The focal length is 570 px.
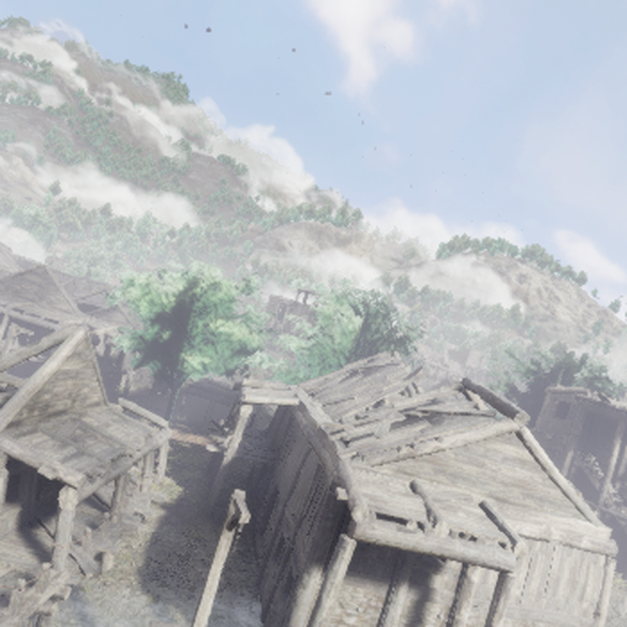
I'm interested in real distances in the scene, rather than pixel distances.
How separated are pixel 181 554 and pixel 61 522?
7630 mm

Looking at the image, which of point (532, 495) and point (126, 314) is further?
point (126, 314)

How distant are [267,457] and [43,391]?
34.2ft

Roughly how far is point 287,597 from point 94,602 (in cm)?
636

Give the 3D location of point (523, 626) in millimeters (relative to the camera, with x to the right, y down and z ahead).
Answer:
(6425, 9569, 16434)

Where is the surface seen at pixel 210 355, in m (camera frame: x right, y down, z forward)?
(-6.44, 2.87, 36.71)

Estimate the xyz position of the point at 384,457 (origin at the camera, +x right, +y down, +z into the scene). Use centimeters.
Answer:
(203, 415, 1586)

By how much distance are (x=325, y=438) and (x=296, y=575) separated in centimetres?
445

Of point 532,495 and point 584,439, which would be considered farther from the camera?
point 584,439

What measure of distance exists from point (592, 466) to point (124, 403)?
2469cm

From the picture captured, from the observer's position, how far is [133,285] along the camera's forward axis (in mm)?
35848

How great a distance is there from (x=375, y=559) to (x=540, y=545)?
5280 mm

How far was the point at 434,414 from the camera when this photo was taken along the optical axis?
18.0 metres

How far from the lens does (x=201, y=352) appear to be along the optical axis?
1441 inches

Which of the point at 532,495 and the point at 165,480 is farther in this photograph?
the point at 165,480

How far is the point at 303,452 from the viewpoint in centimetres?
2093

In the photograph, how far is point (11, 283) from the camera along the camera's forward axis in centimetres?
4567

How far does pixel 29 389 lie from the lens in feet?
56.2

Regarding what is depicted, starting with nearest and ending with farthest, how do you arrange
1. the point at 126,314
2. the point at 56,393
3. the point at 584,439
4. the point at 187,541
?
1. the point at 56,393
2. the point at 187,541
3. the point at 584,439
4. the point at 126,314

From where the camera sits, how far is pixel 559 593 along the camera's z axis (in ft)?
54.7

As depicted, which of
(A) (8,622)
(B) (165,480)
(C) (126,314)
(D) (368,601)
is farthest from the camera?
(C) (126,314)

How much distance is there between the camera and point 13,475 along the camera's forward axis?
17019 mm

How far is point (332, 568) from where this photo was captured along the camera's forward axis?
13331 millimetres
